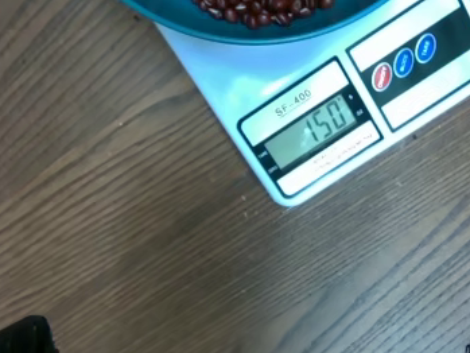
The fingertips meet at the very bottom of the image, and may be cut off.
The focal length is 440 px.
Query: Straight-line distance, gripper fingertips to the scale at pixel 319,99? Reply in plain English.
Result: Straight-line range from the fingertips to the scale at pixel 319,99: 17.7 centimeters.
